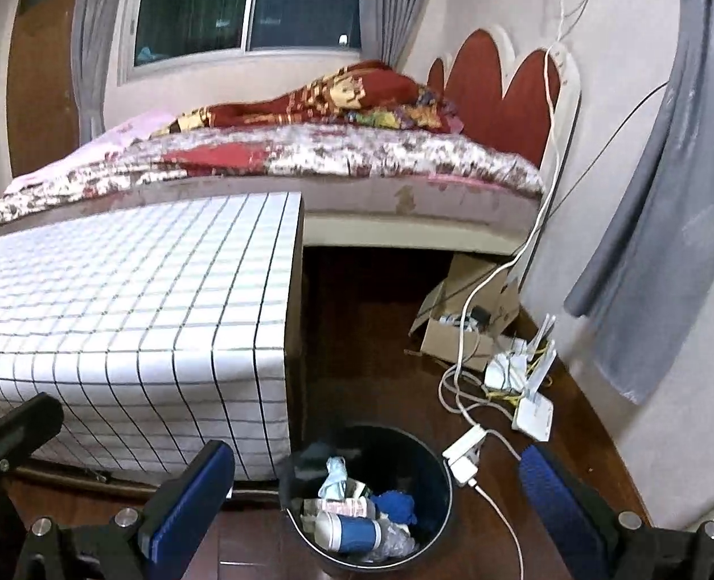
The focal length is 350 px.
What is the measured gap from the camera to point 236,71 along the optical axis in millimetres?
1840

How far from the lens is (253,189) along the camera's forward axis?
832 millimetres

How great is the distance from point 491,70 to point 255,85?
144.6 cm

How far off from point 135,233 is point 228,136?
2.170 ft

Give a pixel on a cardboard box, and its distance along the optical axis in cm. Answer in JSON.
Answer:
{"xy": [451, 333], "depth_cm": 94.0}

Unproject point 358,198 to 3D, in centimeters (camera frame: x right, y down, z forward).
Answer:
(0.2, -23.9, 89.1)

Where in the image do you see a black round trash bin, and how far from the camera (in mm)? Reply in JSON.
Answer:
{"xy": [438, 491], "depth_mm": 453}

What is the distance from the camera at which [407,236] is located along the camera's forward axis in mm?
982

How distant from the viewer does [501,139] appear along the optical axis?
1.146 meters

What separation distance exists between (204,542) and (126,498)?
20.9 cm

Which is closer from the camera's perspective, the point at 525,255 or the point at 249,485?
the point at 249,485

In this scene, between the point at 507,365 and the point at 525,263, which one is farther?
the point at 525,263

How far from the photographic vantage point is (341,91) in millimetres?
1479

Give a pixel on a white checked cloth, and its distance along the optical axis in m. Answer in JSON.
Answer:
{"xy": [117, 320], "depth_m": 0.374}

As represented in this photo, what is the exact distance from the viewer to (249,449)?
43.2cm

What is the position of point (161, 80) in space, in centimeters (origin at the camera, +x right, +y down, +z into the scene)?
(-128.4, -143.6, 174.5)

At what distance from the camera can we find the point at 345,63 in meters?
1.935

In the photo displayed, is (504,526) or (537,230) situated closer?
(504,526)

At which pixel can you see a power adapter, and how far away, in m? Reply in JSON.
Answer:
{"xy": [464, 454], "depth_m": 0.660}

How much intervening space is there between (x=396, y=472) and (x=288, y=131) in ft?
3.782

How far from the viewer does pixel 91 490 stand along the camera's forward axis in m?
0.515
